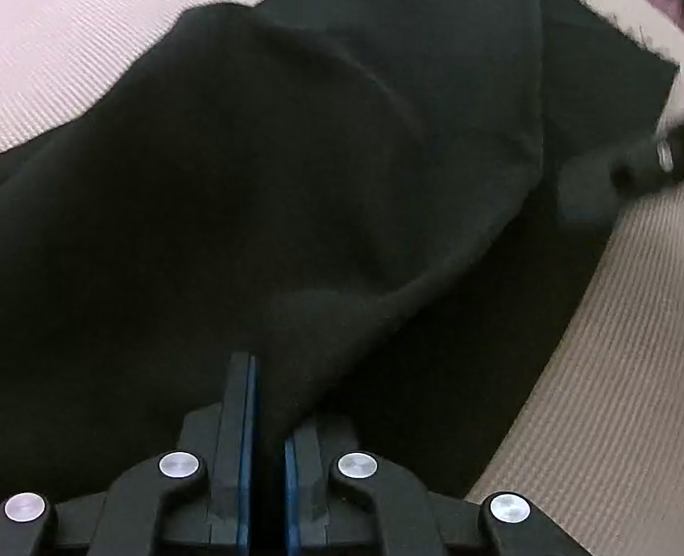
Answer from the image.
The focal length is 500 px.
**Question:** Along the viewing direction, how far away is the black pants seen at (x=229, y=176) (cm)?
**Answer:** I'd estimate 15.8 cm.

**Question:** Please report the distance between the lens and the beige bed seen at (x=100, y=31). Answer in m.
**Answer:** Close to 0.224 m.

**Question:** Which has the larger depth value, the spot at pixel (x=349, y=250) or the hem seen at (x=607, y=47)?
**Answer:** The more distant is the hem seen at (x=607, y=47).

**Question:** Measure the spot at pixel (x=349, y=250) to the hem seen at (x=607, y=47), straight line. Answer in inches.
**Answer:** roughly 11.1 in

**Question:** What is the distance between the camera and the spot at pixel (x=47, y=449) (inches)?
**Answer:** Somewhere near 4.2 in.

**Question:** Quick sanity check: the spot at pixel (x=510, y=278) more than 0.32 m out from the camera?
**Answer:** nope

